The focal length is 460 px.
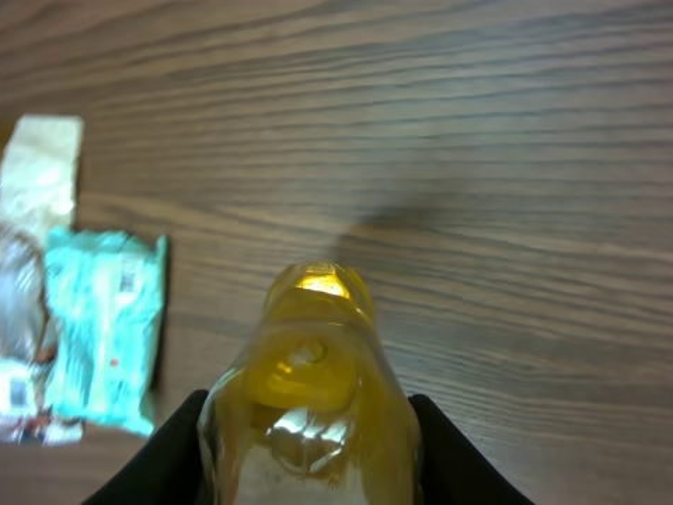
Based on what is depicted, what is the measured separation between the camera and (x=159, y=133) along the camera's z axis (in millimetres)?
279

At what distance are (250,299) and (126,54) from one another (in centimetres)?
17.0

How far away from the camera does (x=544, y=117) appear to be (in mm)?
235

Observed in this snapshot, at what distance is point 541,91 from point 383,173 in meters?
0.090

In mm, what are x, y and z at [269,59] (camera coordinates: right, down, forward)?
(-38, -110, 258)

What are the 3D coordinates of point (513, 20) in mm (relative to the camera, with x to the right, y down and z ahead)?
(90, -118, 231)

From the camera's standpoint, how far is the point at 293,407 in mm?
72

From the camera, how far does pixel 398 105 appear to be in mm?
248

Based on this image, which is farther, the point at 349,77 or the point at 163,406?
the point at 163,406

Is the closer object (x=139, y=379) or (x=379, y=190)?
(x=379, y=190)

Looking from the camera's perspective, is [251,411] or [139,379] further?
[139,379]

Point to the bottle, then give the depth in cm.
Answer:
(306, 393), 7.3 cm

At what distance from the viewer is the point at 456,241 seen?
0.254 metres

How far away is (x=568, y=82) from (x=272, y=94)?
0.157 meters

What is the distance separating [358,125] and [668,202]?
16.2cm

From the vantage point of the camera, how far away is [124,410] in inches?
11.22

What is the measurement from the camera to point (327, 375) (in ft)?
0.246

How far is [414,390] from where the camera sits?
0.272m
